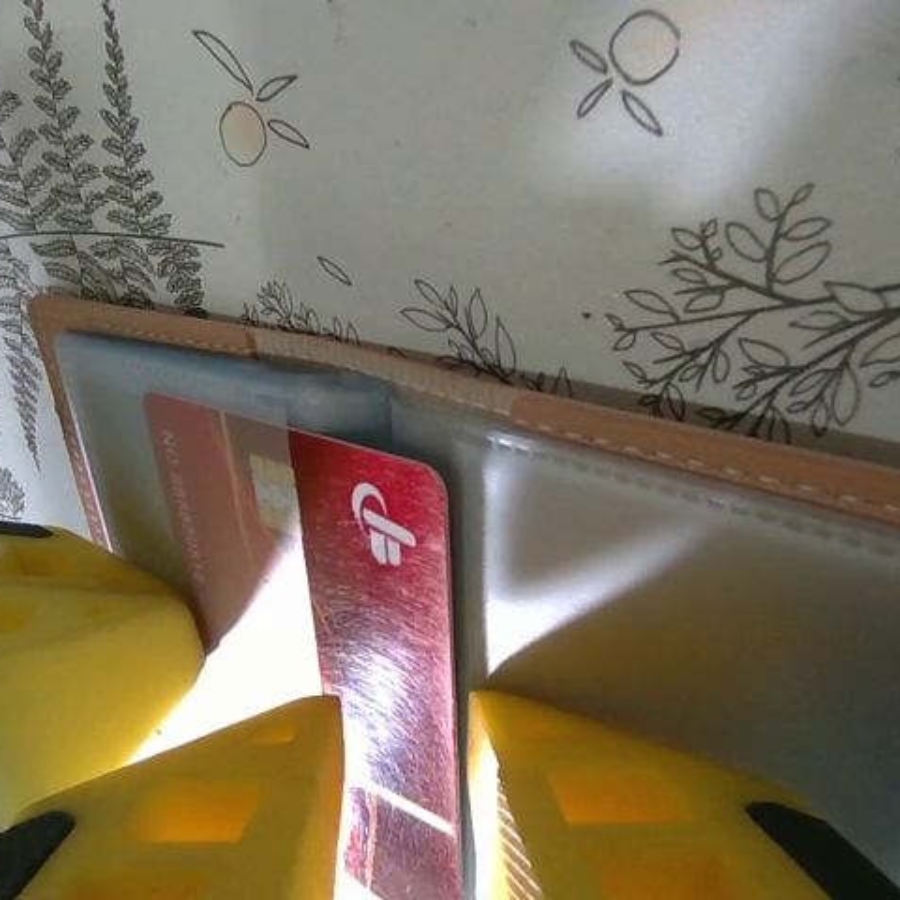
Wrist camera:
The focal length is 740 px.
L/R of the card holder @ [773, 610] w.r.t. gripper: right
